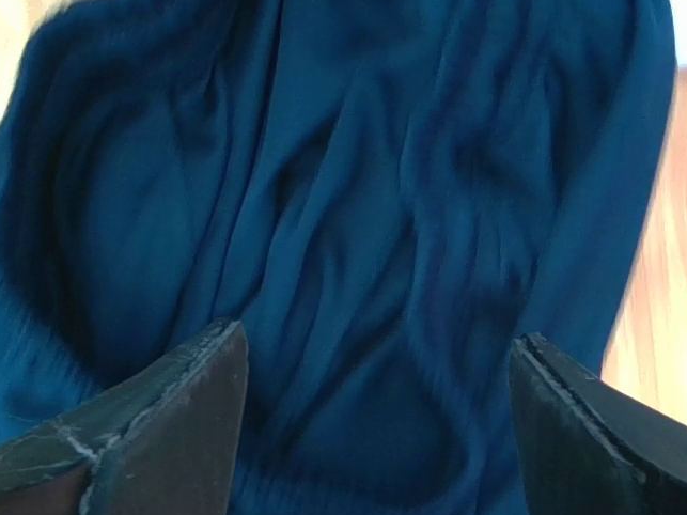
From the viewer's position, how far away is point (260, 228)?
235 mm

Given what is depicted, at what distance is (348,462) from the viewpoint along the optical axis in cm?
24.5

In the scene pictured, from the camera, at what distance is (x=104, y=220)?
0.233 m

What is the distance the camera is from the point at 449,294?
9.14 inches

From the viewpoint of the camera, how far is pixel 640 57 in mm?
214

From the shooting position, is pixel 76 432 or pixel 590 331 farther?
pixel 590 331

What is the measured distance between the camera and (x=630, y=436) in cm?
8.6

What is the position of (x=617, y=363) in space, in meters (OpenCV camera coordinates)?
(0.108, 0.042, 0.264)

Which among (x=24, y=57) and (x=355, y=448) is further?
(x=355, y=448)

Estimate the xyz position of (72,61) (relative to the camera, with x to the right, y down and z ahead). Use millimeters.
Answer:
(-81, -59, 211)

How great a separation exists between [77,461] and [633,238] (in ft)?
0.644

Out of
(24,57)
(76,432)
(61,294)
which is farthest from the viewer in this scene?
(61,294)

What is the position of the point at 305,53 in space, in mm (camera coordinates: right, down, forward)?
(-12, -67, 230)

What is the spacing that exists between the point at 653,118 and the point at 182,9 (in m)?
0.154

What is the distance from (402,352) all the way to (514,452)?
5.5 cm

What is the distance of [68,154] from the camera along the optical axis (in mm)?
224

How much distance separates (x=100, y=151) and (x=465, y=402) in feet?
0.490

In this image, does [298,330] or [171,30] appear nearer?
[171,30]

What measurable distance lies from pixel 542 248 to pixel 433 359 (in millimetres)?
53

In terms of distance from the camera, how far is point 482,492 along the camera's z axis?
24.5 centimetres

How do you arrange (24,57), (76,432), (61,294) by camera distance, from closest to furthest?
(76,432), (24,57), (61,294)

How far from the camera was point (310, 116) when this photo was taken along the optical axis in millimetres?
231
